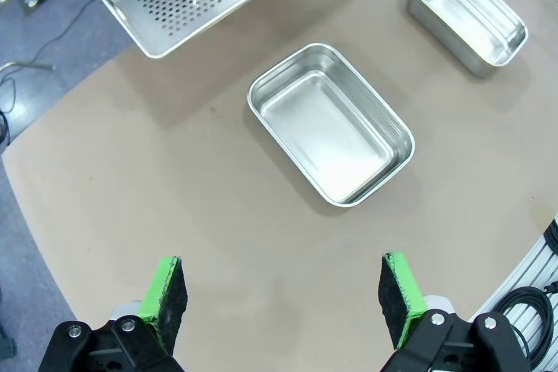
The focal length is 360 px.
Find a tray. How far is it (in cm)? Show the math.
Pixel: (343, 136)
Endpoints: (290, 157), (371, 88)
Apparent size = √((371 − 290)² + (157 − 88)²) = 106 px
Physical size ≈ 12.9 cm
Distance from the camera = focal length × physical size / apparent size = 360 × 12.9 / 106 = 43.8 cm
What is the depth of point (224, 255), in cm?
42.1
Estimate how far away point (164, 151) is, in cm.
45.4
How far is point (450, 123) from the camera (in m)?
0.45
